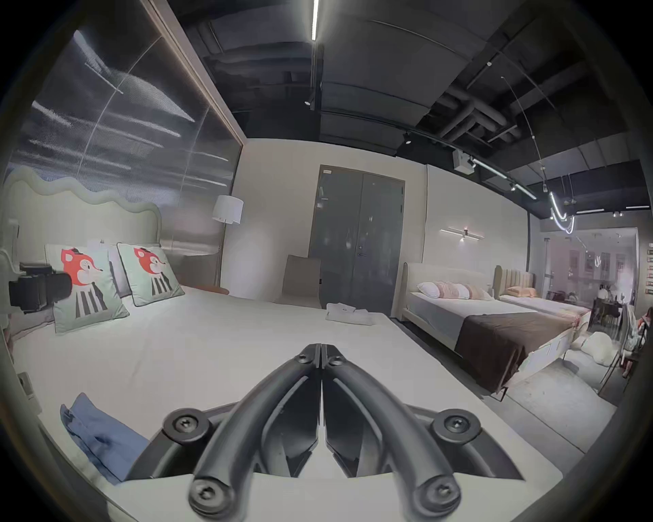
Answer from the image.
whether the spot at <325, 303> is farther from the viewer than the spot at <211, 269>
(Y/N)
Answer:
Y
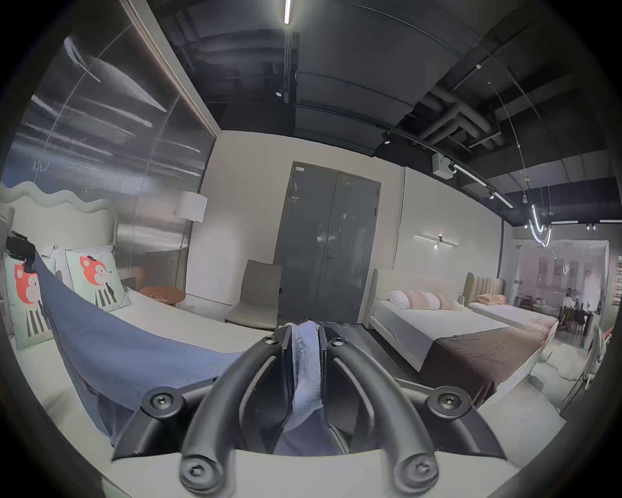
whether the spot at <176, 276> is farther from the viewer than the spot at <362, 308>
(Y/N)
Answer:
N
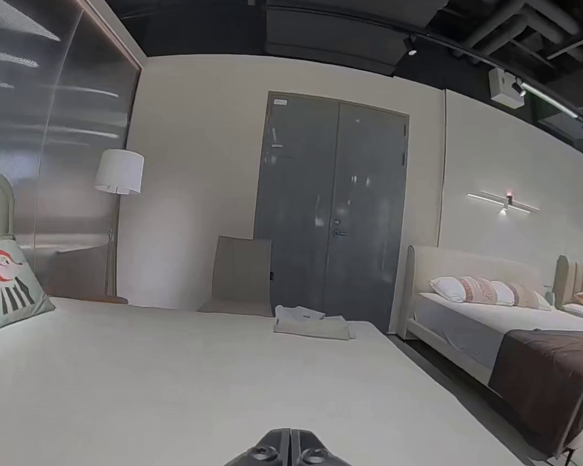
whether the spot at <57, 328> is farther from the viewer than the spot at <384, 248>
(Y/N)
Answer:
N
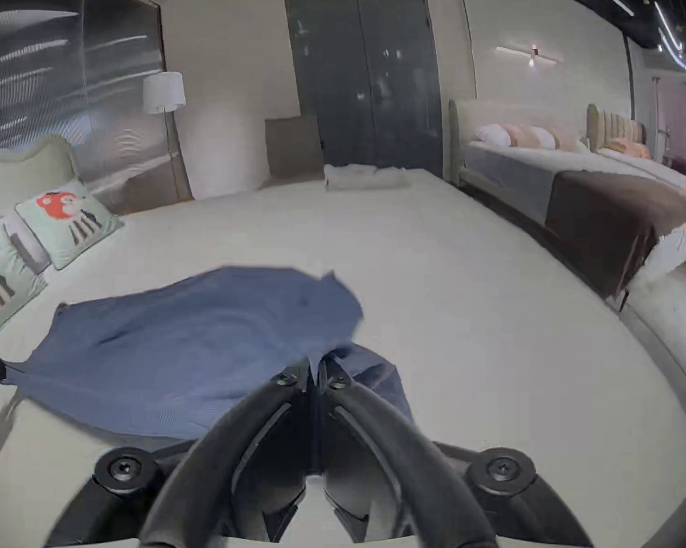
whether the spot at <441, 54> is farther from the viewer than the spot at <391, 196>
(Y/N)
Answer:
Y
